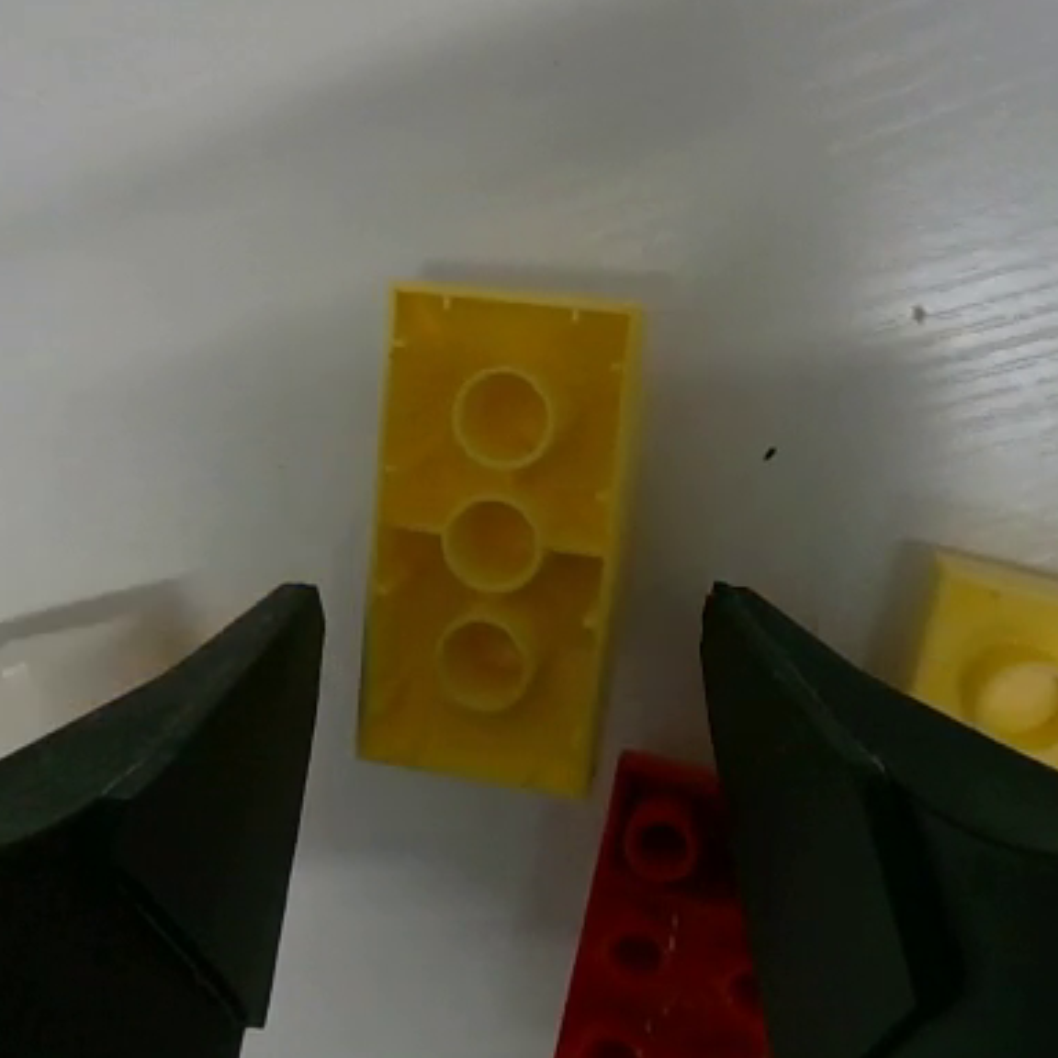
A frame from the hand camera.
Lengthwise, the yellow lego at x=513, y=392 comes in at around 6.3 centimeters.
The yellow lego at x=513, y=392 is roughly 3.3 centimeters across.
